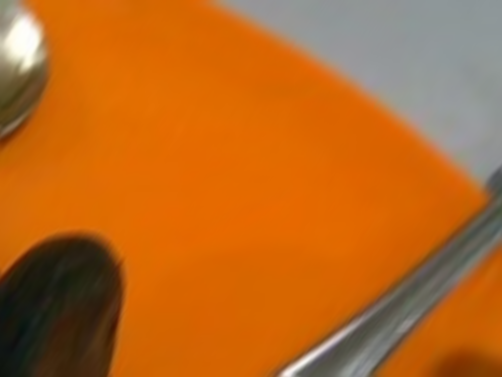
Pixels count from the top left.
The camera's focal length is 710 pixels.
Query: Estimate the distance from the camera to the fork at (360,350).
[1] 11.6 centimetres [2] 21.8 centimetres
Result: 1
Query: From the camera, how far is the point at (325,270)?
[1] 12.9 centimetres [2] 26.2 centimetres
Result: 1
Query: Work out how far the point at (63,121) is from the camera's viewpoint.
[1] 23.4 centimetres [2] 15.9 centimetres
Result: 2
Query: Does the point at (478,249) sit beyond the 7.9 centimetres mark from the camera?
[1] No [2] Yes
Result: 2
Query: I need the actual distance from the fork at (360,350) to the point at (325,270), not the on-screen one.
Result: 1.8 centimetres.
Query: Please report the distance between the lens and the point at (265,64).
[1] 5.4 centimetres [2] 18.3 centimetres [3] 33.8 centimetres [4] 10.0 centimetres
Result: 2
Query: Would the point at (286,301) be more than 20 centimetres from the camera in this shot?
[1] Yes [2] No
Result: 2
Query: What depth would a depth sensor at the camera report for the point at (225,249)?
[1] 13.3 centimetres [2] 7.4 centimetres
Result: 1
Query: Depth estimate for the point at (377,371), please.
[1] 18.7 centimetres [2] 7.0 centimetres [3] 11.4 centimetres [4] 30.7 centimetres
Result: 3
